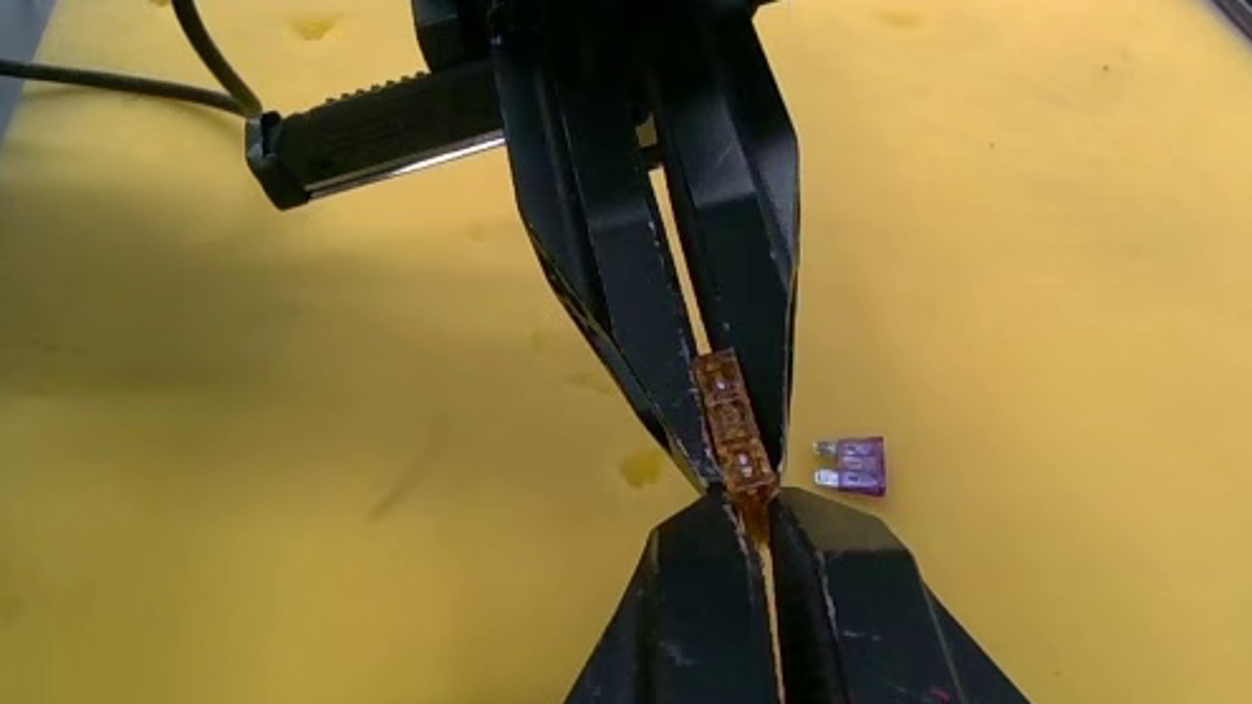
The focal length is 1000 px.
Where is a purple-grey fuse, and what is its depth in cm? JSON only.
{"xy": [856, 465], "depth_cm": 26.1}
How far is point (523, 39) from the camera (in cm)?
13.6
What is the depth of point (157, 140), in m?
0.32
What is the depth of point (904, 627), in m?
0.07
